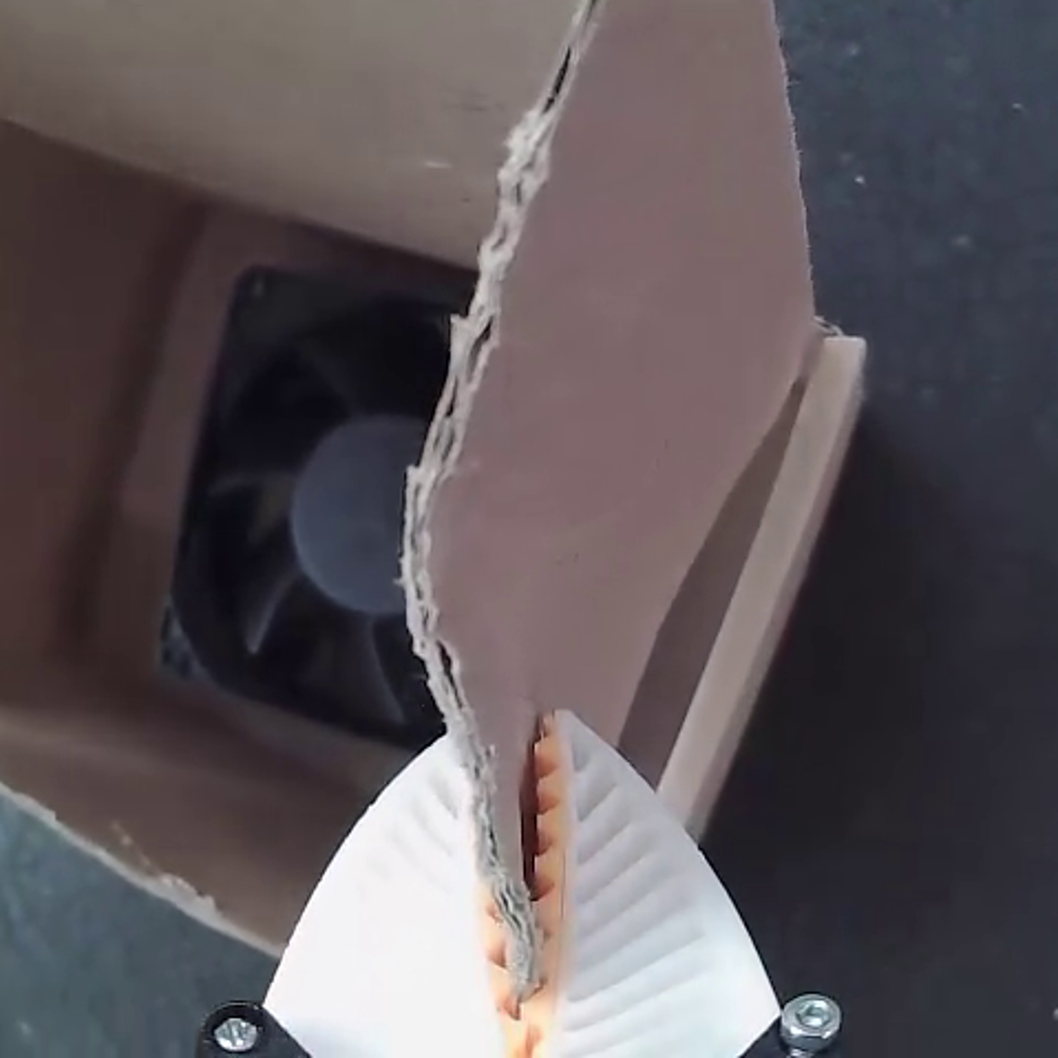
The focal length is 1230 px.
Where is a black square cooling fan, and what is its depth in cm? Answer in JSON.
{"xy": [328, 529], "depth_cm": 25.0}
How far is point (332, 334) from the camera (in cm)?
25.4
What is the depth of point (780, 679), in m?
0.256
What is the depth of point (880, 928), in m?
0.248
